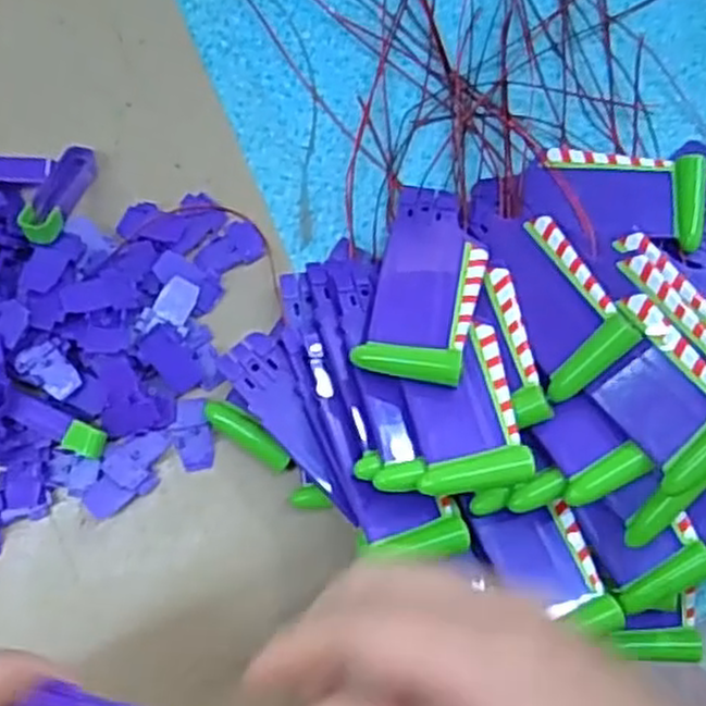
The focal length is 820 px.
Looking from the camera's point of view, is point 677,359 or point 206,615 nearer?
point 677,359

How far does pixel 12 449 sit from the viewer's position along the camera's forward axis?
30.8cm

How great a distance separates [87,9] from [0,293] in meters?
0.126

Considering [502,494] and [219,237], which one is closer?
[502,494]

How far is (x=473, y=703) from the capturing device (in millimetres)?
186

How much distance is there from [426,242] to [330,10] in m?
0.111

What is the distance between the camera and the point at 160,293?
0.316 meters

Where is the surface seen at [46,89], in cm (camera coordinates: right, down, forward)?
(-12.2, -10.5, 33.2)

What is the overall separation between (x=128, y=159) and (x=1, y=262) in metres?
0.064

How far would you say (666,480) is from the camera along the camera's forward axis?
0.270 meters

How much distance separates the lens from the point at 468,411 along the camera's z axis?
279mm

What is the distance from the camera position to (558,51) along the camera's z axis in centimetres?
34.1

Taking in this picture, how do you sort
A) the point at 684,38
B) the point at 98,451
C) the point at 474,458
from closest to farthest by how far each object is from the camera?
1. the point at 474,458
2. the point at 98,451
3. the point at 684,38

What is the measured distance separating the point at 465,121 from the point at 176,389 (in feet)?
0.515

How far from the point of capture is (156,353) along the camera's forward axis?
1.022ft

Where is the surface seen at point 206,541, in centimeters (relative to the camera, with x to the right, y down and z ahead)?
(-5.6, 7.2, 31.6)

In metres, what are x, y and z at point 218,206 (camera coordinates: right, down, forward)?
(-0.053, -0.058, 0.330)

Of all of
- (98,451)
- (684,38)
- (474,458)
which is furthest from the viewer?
(684,38)

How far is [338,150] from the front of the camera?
1.105 ft

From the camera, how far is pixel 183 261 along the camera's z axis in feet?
1.055

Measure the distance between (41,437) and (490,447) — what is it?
0.545ft

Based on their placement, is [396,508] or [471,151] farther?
[471,151]

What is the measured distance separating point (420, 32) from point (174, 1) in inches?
4.01
